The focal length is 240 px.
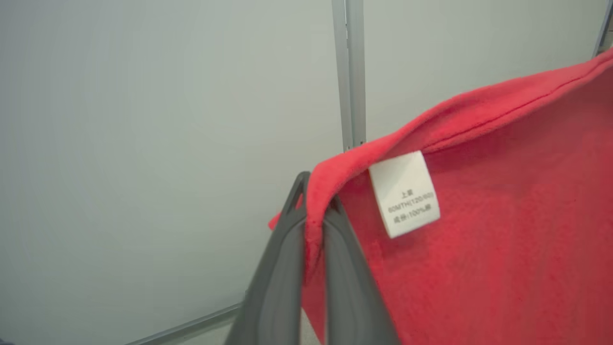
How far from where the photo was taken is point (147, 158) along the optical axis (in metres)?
0.415

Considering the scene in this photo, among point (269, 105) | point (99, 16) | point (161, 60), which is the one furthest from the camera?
point (269, 105)

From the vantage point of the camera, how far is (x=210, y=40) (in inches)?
14.86

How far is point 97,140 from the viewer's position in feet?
1.226

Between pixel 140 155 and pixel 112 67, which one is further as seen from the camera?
pixel 140 155

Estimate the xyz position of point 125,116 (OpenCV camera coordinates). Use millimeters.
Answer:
(-299, -83, 377)

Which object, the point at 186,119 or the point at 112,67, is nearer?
the point at 112,67

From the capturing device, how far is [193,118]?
0.418 m

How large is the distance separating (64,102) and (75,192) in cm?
15.6

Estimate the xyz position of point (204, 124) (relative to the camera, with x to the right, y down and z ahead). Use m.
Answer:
(-0.187, -0.077, 0.428)

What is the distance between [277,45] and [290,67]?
0.043 metres

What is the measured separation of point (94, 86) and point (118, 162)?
128 mm

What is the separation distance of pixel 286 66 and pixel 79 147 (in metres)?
0.373

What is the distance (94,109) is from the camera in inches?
13.90

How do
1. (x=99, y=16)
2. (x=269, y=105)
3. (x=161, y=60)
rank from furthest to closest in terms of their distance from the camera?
(x=269, y=105), (x=161, y=60), (x=99, y=16)

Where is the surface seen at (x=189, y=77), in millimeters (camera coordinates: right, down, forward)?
(-197, -150, 390)

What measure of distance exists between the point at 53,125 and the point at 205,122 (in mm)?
222

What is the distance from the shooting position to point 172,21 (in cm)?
34.2

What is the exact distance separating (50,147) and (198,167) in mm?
223

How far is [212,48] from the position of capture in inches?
15.13

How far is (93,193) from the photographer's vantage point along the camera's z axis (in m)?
0.399

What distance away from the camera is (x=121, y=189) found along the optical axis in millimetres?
414
